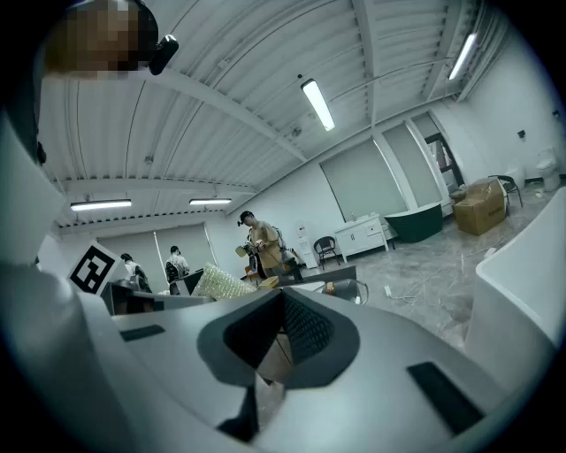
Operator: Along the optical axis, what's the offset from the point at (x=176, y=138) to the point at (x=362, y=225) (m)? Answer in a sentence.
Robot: The point at (x=362, y=225) is farther from the camera than the point at (x=176, y=138) by 1.15 metres.
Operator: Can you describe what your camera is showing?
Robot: A wide, round fisheye view of a bright room with people standing at the back, furniture along the walls, and part of a gripper in the foreground.
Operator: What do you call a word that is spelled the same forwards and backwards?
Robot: It is called a palindrome.
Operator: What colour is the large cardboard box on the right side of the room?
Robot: Brown
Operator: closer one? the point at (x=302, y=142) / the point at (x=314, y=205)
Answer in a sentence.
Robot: In the depth comparison of the point at (x=302, y=142) and the point at (x=314, y=205), the closer one is the point at (x=302, y=142).
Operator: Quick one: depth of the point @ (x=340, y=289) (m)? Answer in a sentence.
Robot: Seen from the camera, the point @ (x=340, y=289) lies at a depth of 0.58 metres.
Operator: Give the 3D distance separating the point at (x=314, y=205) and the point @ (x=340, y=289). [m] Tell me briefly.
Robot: The point at (x=314, y=205) and the point @ (x=340, y=289) are 3.19 metres apart.
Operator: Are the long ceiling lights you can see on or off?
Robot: The ceiling lights are on.
